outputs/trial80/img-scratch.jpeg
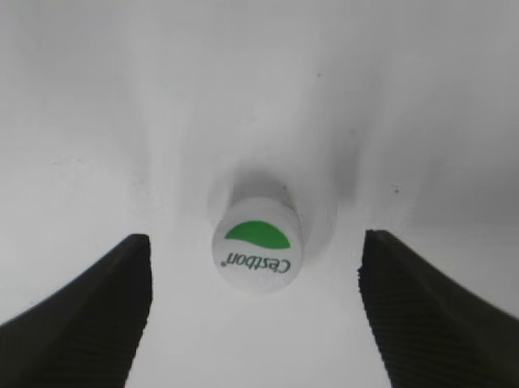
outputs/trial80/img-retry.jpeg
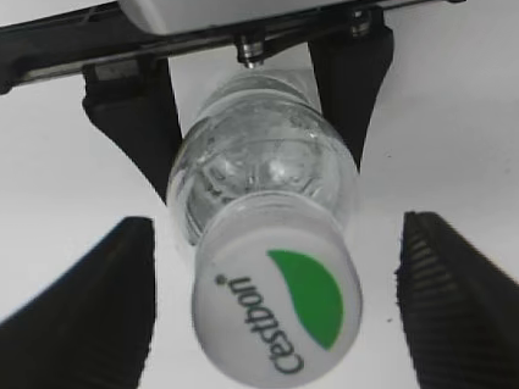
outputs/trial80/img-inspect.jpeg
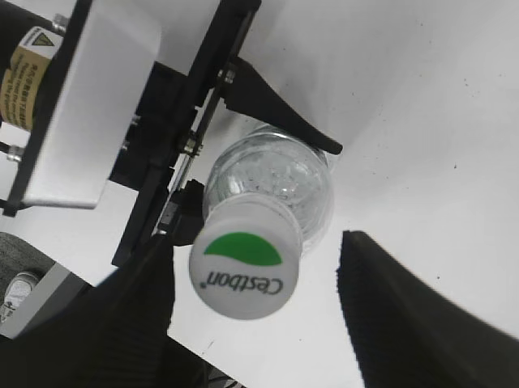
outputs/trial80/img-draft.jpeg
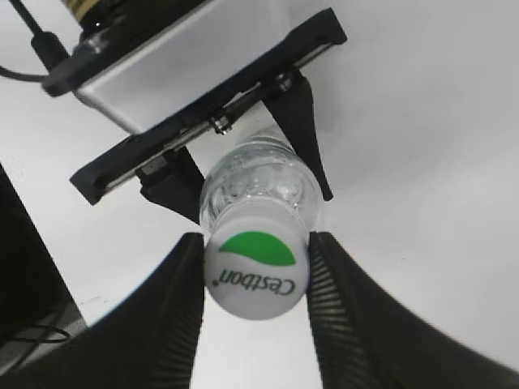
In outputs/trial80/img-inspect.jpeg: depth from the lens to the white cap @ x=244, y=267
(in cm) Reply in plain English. From where the picture was taken, the white cap @ x=244, y=267 is about 10.7 cm away.
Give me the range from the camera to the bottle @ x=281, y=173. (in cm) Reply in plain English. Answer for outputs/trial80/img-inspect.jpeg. The range from the camera to the bottle @ x=281, y=173 is 16.6 cm.
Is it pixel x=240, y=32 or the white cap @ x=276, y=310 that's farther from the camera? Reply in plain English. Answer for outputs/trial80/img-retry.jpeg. In terms of distance to the camera, between pixel x=240, y=32 and the white cap @ x=276, y=310 the larger belongs to pixel x=240, y=32.
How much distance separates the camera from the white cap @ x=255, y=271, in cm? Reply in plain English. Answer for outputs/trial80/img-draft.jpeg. The depth of the white cap @ x=255, y=271 is 11.0 cm.
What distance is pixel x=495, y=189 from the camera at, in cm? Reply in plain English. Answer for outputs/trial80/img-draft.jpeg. Pixel x=495, y=189 has a depth from the camera of 28.7 cm.
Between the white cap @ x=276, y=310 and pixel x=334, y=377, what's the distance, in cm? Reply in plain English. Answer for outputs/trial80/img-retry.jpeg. The distance of the white cap @ x=276, y=310 from pixel x=334, y=377 is about 22.4 cm.
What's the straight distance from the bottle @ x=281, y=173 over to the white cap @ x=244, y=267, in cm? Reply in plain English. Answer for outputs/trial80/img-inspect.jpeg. From the bottle @ x=281, y=173 to the white cap @ x=244, y=267 it is 6.5 cm.
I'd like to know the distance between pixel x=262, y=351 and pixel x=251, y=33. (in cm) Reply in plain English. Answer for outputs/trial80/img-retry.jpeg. A string stretched from pixel x=262, y=351 to pixel x=251, y=33 would measure 9.8 cm.
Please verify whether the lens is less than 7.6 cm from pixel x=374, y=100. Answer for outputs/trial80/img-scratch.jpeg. no
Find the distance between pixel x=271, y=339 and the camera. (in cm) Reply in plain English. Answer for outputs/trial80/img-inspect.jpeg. The distance from the camera to pixel x=271, y=339 is 31.8 cm.
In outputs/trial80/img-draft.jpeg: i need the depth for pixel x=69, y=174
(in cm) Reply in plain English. Pixel x=69, y=174 lies at roughly 29.5 cm from the camera.
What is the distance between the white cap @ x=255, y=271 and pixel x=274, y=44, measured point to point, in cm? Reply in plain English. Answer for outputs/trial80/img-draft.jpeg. Taking depth into account, the white cap @ x=255, y=271 and pixel x=274, y=44 are 7.0 cm apart.
